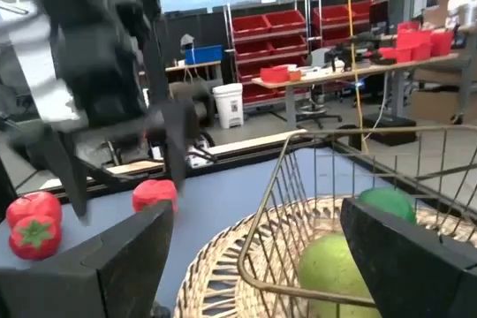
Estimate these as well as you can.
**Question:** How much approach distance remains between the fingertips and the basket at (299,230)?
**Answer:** 23.3cm

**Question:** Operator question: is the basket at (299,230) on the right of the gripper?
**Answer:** Yes

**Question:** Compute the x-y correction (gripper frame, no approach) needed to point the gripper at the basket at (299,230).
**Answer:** Right by 8.5cm / down by 17.0cm

